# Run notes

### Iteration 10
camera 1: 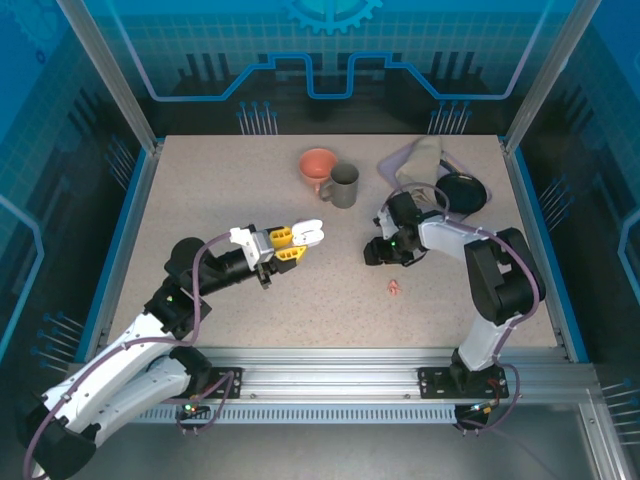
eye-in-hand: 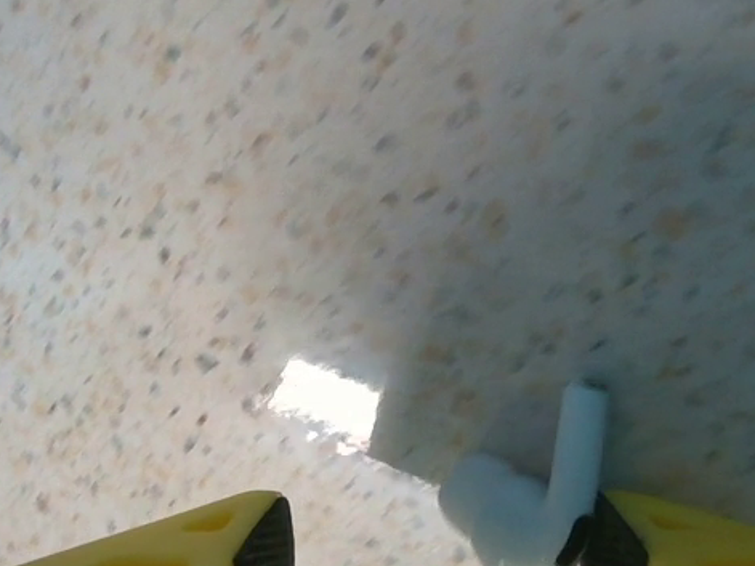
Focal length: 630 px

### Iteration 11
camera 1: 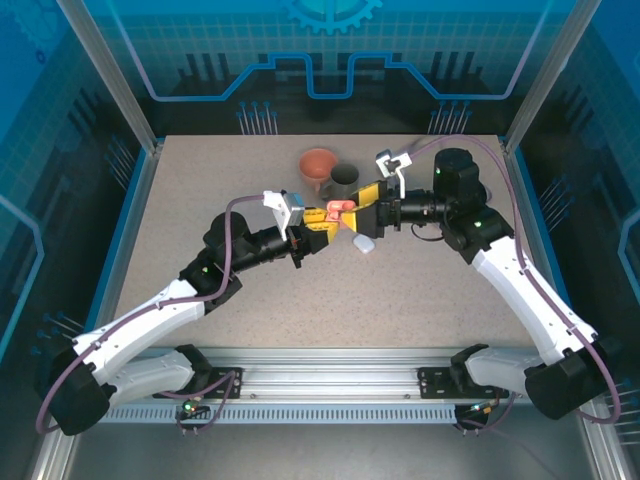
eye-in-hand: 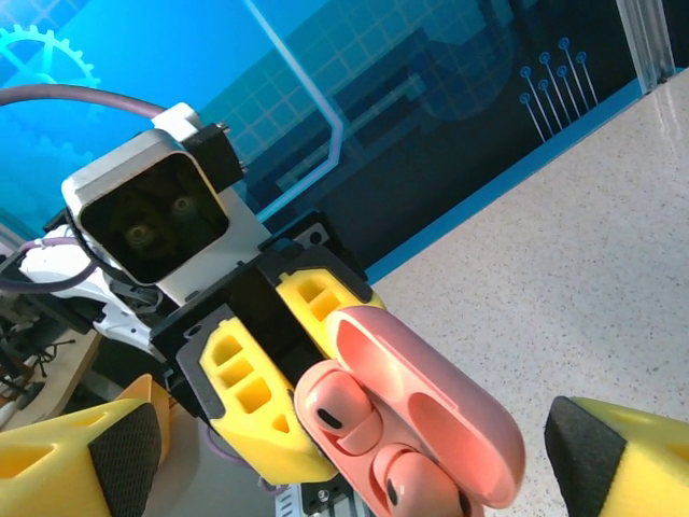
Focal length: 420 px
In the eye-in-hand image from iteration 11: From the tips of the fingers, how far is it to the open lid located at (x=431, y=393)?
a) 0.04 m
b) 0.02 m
b

